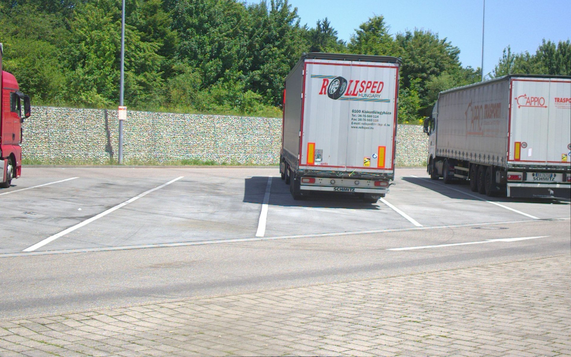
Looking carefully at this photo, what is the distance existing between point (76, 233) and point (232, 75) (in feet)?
131

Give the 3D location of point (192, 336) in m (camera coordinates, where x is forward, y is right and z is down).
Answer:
(7.76, -0.70, 1.22)

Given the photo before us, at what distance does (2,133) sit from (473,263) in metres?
17.0

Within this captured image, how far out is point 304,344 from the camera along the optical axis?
7558 mm

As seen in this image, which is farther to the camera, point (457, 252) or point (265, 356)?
point (457, 252)

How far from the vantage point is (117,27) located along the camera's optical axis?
52.4m

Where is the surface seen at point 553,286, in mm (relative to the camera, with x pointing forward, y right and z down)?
(11255, 2974, 1218)

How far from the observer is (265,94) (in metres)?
57.5

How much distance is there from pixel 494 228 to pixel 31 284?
1299 centimetres

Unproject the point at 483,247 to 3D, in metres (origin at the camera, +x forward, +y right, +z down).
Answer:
(17.10, 3.35, 1.21)

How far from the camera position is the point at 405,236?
19530mm

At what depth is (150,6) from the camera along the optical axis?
56458 millimetres

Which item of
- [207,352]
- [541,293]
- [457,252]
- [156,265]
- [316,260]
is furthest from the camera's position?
[457,252]

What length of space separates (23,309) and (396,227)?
44.0ft

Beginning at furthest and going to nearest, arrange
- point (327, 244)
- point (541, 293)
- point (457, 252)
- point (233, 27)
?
point (233, 27) > point (327, 244) > point (457, 252) > point (541, 293)

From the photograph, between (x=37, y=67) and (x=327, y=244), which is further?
(x=37, y=67)

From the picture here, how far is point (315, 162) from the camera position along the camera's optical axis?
2678 cm

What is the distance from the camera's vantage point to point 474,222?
24104 mm

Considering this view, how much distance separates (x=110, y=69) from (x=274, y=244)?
35.4 metres

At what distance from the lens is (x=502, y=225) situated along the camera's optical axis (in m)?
23.4

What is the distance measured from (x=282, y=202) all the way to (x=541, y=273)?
52.1 ft

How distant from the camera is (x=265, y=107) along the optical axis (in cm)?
5764

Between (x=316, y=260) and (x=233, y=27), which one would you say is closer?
(x=316, y=260)
